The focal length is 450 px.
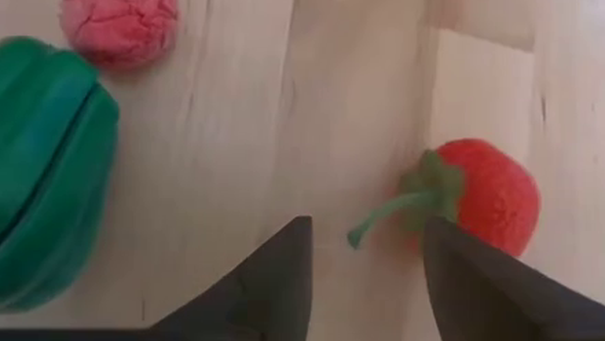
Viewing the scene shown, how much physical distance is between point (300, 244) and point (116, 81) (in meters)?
0.075

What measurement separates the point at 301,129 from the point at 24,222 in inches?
3.03

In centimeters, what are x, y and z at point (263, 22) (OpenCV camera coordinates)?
(-1.2, -4.6, 13.8)

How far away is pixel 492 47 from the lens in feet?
0.515

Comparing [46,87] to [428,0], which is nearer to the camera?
[46,87]

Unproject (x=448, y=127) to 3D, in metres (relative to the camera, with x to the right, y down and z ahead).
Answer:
(0.051, -0.015, 0.151)

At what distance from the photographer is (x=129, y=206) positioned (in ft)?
0.416

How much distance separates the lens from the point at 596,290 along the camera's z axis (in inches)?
6.36

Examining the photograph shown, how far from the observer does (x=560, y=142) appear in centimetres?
16.2

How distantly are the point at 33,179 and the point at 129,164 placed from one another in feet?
0.133

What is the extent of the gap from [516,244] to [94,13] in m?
0.127

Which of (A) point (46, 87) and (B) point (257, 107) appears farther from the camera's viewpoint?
(B) point (257, 107)

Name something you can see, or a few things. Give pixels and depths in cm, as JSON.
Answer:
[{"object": "red strawberry", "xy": [488, 195], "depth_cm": 12.0}]

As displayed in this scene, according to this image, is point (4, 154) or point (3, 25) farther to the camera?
point (3, 25)

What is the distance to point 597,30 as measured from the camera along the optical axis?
169 millimetres

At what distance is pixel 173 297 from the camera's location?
129mm

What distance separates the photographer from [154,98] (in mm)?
130

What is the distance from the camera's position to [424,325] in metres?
0.145
